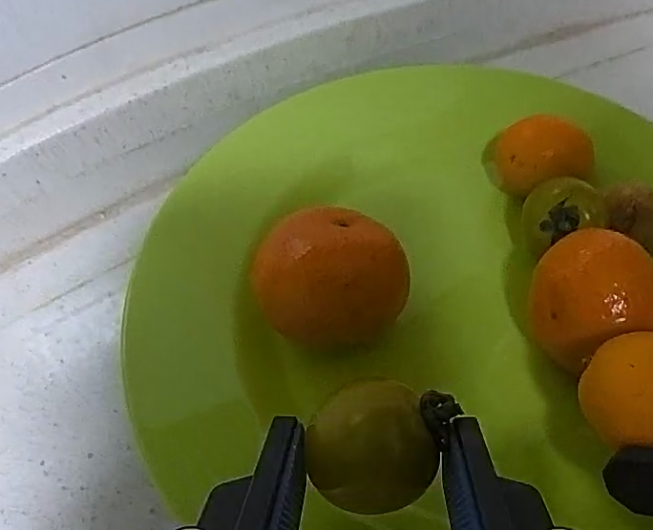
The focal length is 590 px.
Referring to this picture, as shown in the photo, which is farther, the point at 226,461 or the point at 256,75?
the point at 256,75

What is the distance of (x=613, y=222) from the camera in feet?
0.553

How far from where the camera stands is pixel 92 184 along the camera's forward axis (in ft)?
0.677

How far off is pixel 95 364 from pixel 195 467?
6.2 cm

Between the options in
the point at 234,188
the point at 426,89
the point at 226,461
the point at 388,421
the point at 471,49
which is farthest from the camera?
the point at 471,49

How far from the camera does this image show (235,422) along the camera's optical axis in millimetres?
147

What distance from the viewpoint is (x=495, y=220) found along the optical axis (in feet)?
0.644

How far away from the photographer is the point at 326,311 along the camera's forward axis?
0.148 m

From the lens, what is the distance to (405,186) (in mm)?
206

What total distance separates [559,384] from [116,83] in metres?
0.179

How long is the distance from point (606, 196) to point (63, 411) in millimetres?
187

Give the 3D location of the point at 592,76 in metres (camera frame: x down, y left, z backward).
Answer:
(-0.096, -0.131, -0.261)

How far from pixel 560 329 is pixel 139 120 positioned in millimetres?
156

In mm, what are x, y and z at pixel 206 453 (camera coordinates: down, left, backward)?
(47, 30, -139)

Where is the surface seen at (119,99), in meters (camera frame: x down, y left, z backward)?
(-0.058, 0.073, -0.193)

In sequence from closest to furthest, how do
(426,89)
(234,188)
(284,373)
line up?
(284,373)
(234,188)
(426,89)

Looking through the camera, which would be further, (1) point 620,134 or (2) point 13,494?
(1) point 620,134

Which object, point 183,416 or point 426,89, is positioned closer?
point 183,416

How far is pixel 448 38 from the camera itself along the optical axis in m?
0.249

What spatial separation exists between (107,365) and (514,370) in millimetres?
125

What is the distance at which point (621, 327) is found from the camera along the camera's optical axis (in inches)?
5.37

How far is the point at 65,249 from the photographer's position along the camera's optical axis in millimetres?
209
